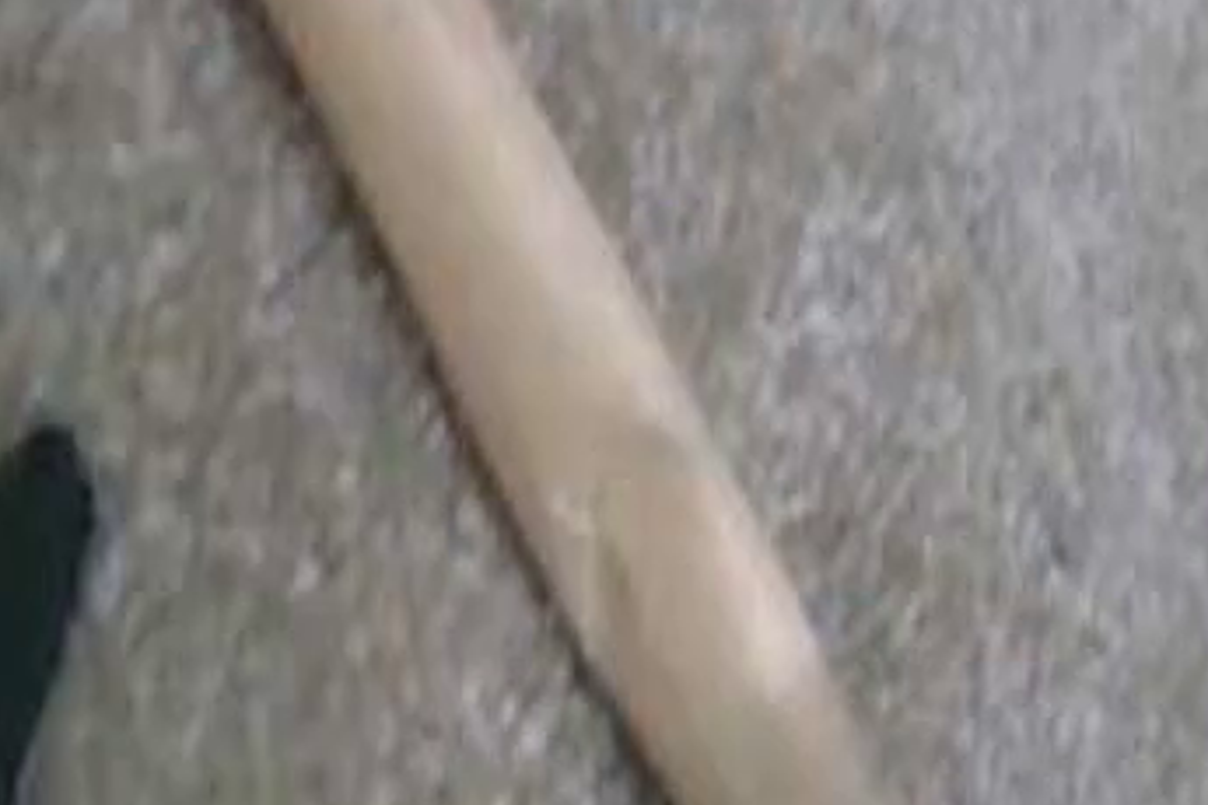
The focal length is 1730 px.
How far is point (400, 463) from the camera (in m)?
0.151
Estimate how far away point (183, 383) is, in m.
0.139
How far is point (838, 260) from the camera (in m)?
0.203
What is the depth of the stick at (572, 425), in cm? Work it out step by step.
True span ≈ 1.9 cm
Endpoints: (483, 472), (679, 371)
Span in the image = √((679 - 483)² + (472 - 371)²) = 220 px
Depth = focal length · true span / span in the image = 1730 · 1.9 / 220 = 14.9 cm
